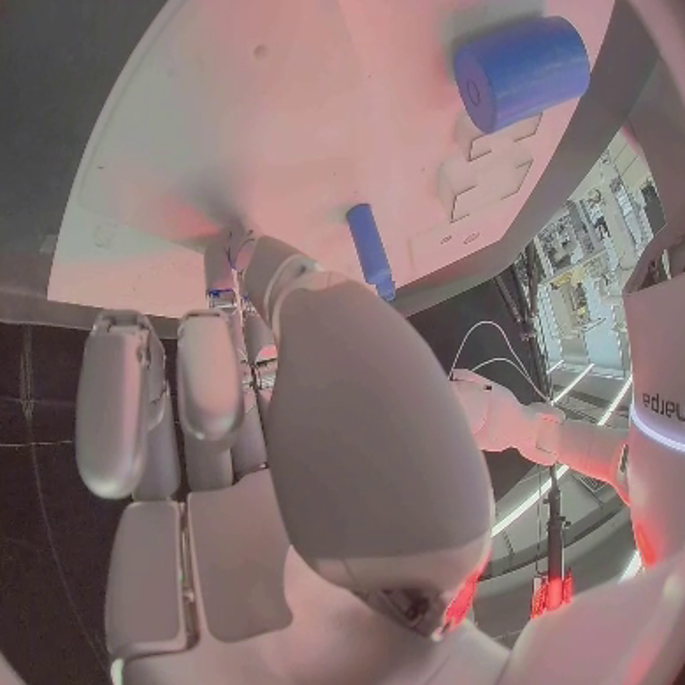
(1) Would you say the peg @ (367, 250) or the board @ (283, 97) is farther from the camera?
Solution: the peg
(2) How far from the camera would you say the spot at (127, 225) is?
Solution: around 8.9 cm
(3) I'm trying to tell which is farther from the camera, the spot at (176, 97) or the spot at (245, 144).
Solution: the spot at (245, 144)
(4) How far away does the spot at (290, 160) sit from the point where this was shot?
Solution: around 9.8 cm
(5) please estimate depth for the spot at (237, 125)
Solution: around 7.1 cm
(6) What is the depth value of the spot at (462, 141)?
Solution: around 11.5 cm
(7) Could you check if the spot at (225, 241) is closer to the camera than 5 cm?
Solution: no
